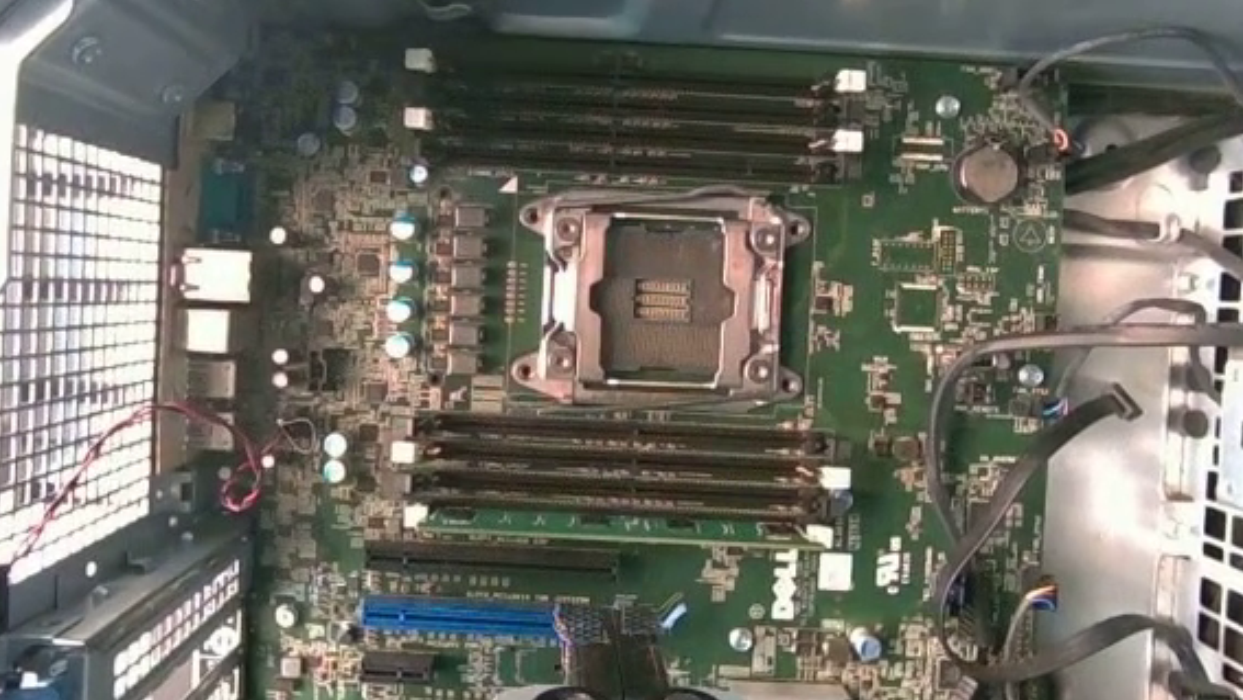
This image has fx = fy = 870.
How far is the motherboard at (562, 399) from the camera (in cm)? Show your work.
True span ≈ 24.8 cm
Endpoints: (236, 398), (927, 402)
Apparent span = √((927 - 236)² + (402 - 398)²) = 691 px
Depth = focal length × true span / apparent span = 870 × 24.8 / 691 = 31.2 cm
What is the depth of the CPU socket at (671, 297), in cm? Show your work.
True span ≈ 8.4 cm
Endpoints: (544, 297), (781, 297)
Apparent span = 781 - 544 = 237 px
Depth = focal length × true span / apparent span = 870 × 8.4 / 237 = 30.8 cm
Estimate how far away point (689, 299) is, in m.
0.308
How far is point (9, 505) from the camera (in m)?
0.203
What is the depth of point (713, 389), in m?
0.308
